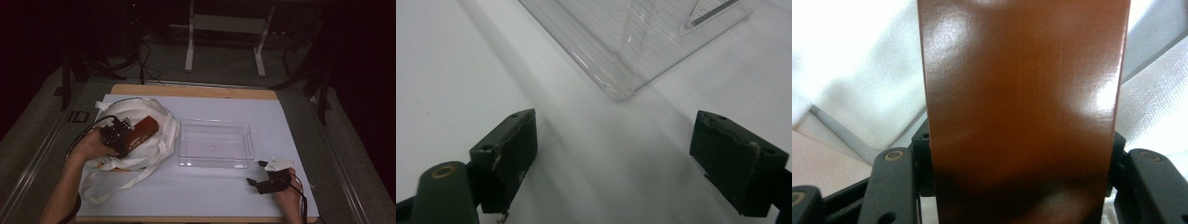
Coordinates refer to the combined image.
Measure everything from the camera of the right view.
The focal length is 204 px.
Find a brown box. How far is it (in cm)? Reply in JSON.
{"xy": [1023, 107], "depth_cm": 6.5}
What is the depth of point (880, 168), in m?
0.07
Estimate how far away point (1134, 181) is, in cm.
6.3
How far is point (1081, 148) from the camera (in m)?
0.07
